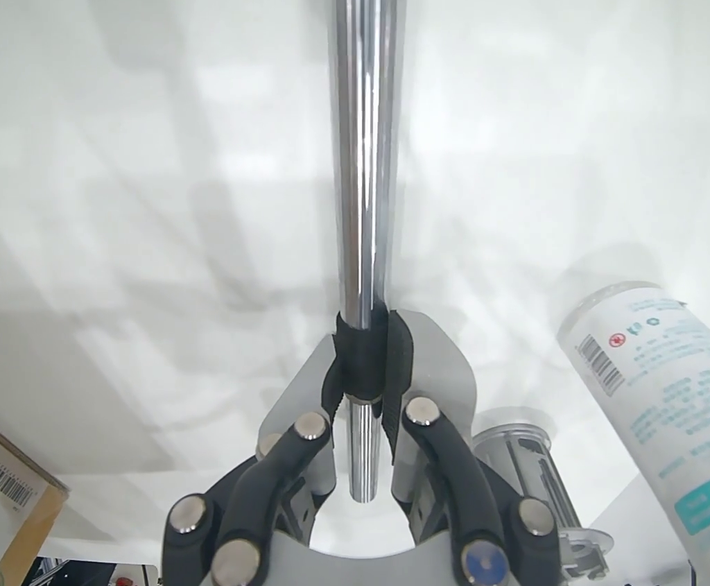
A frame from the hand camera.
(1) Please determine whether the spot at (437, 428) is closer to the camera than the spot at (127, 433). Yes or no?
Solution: yes
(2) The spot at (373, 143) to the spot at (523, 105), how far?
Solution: ~4.1 centimeters
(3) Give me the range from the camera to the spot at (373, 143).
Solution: ~8.4 centimeters
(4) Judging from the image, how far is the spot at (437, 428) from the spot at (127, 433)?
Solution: ~17.7 centimeters
